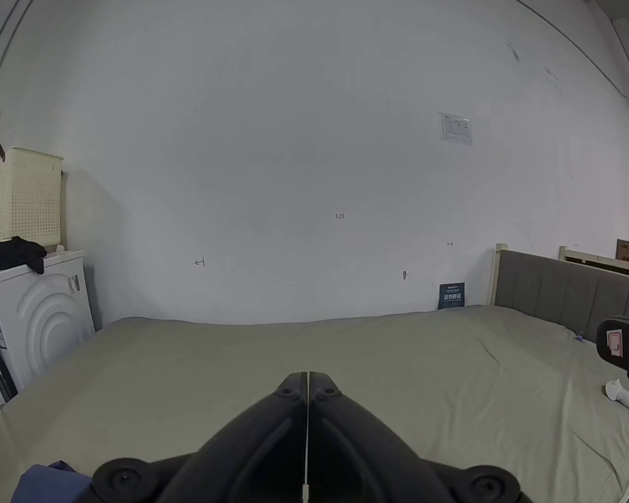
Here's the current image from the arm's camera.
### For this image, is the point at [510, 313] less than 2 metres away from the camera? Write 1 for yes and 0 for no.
1

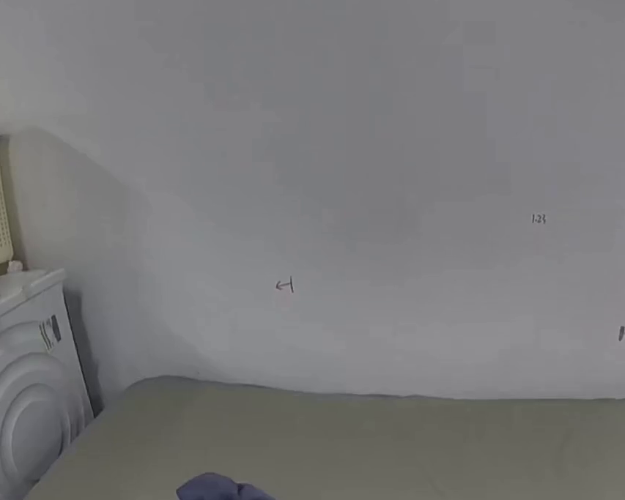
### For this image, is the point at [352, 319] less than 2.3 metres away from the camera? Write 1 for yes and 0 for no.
1

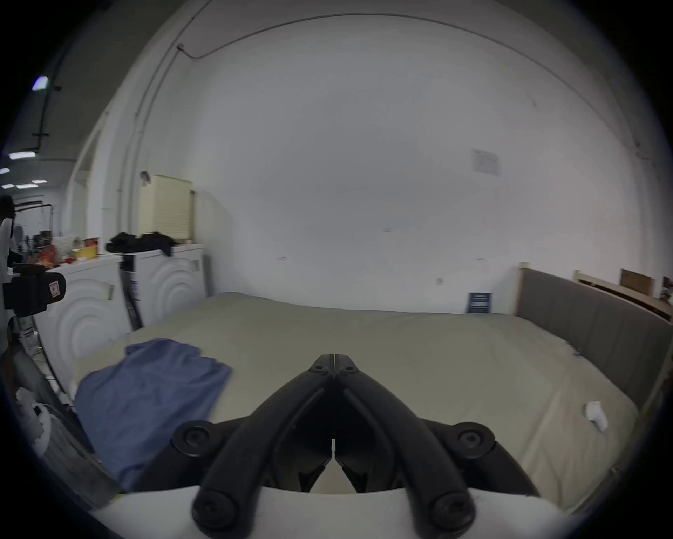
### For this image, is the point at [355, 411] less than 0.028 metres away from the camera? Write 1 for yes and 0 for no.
0

